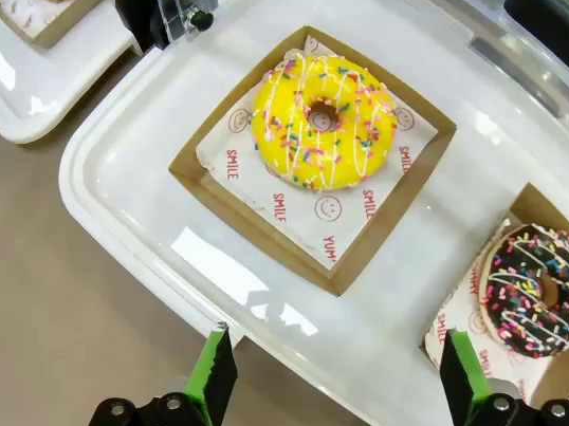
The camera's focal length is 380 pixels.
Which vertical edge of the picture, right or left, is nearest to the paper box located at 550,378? right
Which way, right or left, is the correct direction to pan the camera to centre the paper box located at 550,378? right
